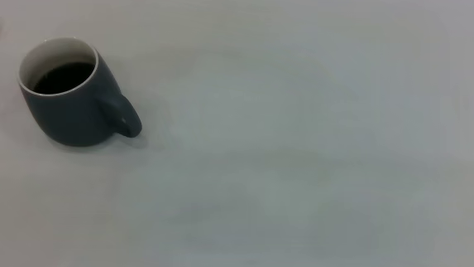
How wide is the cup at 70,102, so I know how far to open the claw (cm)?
9.5 cm.
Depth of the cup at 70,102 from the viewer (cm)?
50.3 cm.
